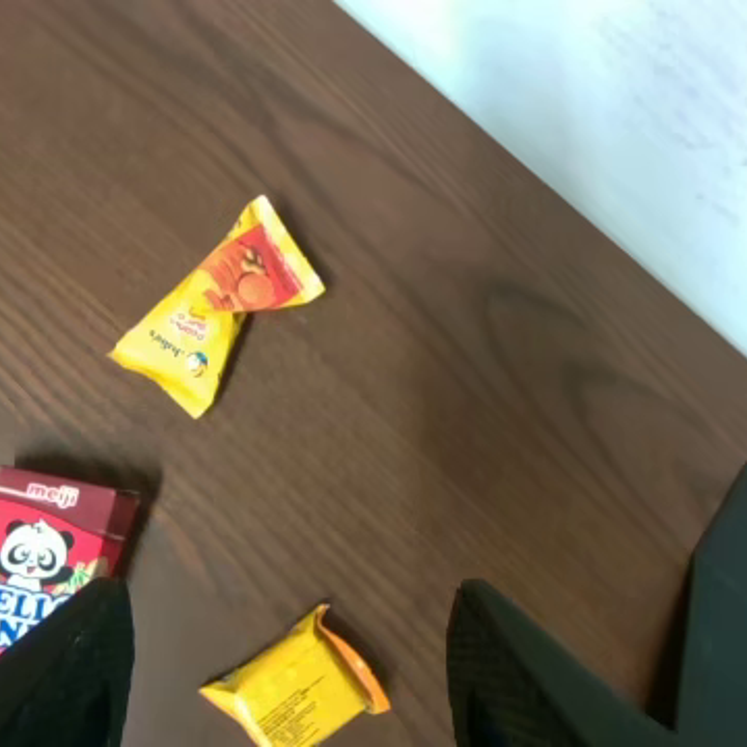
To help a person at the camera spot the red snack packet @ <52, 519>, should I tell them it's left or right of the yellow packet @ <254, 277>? left
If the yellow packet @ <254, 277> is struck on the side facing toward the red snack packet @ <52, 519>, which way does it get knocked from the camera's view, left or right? right
